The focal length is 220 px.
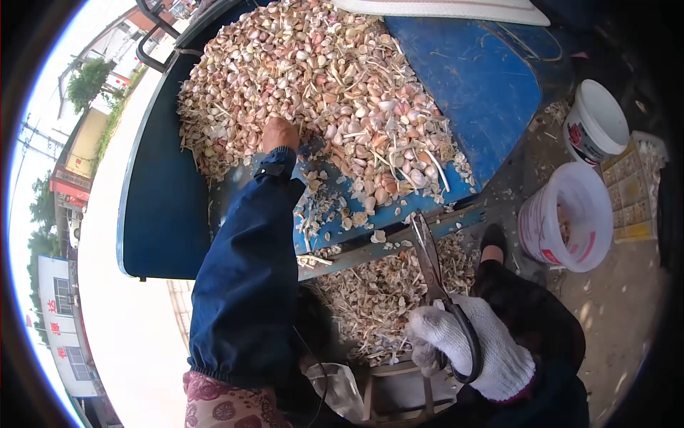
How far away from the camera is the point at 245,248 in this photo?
0.221 m

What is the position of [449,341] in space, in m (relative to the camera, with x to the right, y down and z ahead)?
(0.082, 0.094, 0.134)

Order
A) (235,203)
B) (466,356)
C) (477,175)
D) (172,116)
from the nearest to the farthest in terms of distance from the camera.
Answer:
(466,356) → (235,203) → (477,175) → (172,116)

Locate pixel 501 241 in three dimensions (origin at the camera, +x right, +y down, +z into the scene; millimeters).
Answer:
(529, 76, 582)

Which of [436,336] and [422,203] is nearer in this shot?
[436,336]

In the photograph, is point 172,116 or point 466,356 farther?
point 172,116

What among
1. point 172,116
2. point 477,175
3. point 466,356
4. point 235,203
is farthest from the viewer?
point 172,116

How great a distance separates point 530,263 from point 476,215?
18.95 inches

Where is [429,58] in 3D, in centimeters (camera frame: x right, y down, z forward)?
(14.0, -25.7, 26.2)

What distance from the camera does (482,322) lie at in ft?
0.456

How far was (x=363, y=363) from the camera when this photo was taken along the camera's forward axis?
2.152 ft

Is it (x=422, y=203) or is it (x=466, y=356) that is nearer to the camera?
(x=466, y=356)

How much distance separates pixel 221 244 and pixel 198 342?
119mm

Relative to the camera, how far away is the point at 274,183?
11.82 inches

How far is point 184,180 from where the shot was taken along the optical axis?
465 millimetres

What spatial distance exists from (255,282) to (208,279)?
63 mm

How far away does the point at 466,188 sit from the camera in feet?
1.053

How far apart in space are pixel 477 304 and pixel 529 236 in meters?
0.525

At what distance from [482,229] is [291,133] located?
2.076 feet

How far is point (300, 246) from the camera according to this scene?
0.404 m

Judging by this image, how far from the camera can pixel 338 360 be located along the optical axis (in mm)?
693

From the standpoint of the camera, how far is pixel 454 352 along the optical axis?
130 mm

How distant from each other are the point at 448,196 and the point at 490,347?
255mm
